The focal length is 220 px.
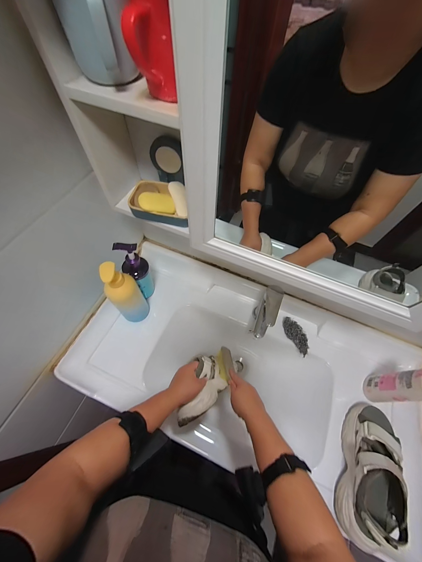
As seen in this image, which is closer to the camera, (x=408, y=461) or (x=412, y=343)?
(x=408, y=461)

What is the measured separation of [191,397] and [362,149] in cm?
69.4

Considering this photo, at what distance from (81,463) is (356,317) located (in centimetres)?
70.5

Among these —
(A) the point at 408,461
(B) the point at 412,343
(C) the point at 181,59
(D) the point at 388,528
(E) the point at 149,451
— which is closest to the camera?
(C) the point at 181,59

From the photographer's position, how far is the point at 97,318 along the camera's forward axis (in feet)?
2.035

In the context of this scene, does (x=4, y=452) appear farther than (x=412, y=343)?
No

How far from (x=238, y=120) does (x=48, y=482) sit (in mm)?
819

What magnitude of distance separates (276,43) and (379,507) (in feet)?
3.374

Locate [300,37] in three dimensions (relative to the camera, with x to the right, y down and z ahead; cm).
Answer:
(19.6, -53.4, 47.5)

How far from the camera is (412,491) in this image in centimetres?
46.7

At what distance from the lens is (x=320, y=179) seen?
0.581 meters

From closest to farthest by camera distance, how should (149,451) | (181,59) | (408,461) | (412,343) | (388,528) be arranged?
(181,59) → (149,451) → (388,528) → (408,461) → (412,343)

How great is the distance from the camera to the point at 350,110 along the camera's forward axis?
49.5 cm

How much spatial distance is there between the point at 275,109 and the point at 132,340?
2.448 ft

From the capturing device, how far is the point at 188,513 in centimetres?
26.6

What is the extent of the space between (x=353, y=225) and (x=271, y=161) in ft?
0.976

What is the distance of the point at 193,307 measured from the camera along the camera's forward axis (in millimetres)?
689

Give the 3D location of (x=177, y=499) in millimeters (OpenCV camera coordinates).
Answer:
(-62, 400, 396)

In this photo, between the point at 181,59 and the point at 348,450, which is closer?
the point at 181,59

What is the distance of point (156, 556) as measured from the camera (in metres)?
0.212

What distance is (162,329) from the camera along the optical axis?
0.643 meters

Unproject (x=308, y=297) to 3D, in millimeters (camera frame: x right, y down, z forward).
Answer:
(297, 51, 659)

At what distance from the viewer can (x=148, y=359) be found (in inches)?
23.69
